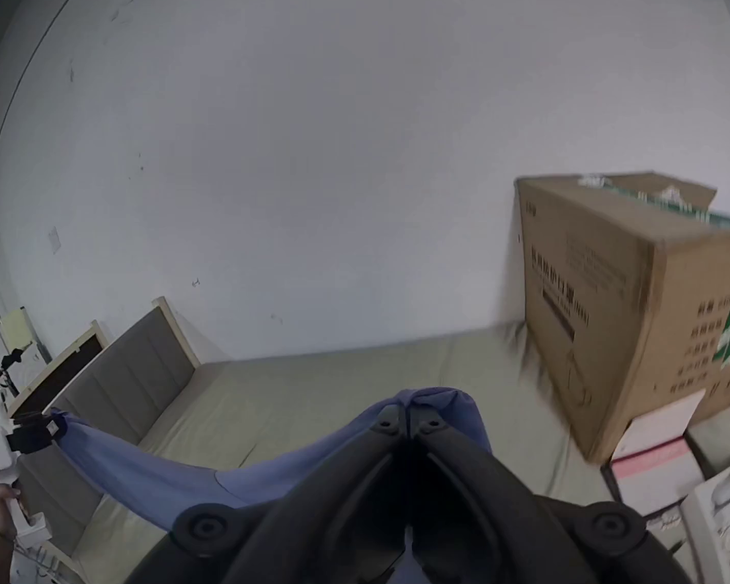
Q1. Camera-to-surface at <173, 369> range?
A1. 1145 millimeters

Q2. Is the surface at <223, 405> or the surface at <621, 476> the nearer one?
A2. the surface at <621, 476>

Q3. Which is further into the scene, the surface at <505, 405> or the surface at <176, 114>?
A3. the surface at <176, 114>

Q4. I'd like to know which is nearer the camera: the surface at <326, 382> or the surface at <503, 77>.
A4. the surface at <503, 77>

